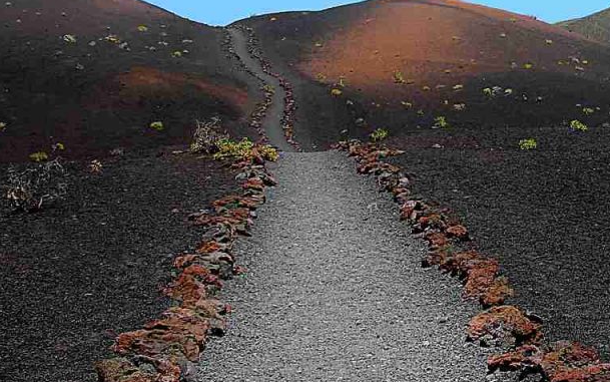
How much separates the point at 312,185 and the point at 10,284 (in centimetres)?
1020

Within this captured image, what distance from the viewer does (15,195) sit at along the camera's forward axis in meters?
21.7

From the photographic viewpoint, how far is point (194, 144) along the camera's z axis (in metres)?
28.2

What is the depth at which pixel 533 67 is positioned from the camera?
50.1m

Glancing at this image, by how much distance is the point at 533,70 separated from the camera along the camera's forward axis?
49.0m

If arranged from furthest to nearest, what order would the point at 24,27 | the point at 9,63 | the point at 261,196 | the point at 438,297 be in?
1. the point at 24,27
2. the point at 9,63
3. the point at 261,196
4. the point at 438,297

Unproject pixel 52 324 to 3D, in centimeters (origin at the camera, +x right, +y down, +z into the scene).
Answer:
(-404, 215, 1411)

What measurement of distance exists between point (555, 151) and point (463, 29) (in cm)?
3638

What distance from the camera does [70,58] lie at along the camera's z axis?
46319 mm

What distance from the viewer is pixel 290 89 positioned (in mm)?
45528

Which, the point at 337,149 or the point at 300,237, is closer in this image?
the point at 300,237

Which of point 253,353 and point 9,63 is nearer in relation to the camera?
point 253,353

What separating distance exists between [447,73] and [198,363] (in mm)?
35952

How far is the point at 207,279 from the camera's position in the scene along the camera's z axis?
52.6 feet

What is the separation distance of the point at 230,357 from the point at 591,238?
309 inches

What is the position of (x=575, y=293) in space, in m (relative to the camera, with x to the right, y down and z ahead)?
(4.54, 1.72, 14.04)

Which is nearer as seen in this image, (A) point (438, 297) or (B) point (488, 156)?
(A) point (438, 297)

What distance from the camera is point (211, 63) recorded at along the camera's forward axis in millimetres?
51690

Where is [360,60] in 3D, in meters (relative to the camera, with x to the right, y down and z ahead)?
(3.38, -7.96, 52.24)

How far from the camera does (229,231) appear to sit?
62.1 ft

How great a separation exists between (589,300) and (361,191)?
10.3m

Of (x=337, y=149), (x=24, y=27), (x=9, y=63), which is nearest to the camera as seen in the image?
(x=337, y=149)

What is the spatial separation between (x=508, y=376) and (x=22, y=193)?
46.1 ft
